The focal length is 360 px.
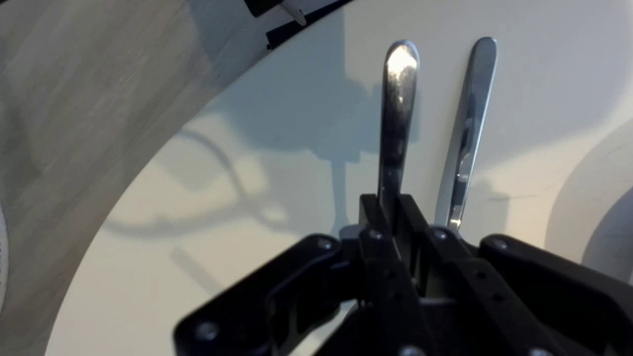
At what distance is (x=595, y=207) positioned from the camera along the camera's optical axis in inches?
8.42

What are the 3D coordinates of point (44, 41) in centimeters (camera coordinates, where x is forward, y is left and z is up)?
(111.4, 84.3, 42.3)

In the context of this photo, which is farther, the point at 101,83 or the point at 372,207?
the point at 101,83

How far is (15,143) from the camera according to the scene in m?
1.218

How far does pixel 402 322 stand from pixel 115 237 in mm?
269

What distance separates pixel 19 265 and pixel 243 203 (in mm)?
1540

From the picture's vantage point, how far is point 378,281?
0.311ft

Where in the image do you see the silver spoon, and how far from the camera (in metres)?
(398, 99), 0.149 metres

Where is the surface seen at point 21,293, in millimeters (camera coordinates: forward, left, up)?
(1368, 1123, -430)

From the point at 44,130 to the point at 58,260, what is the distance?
18.50 inches

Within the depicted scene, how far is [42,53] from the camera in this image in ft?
3.685

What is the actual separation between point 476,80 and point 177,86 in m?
1.031

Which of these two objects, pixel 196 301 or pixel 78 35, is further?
pixel 78 35

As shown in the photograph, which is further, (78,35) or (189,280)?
(78,35)

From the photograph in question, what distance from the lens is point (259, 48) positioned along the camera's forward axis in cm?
100.5

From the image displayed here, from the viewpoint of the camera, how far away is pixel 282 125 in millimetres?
237

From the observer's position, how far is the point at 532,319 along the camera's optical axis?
0.258ft

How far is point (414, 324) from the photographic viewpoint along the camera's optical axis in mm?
77
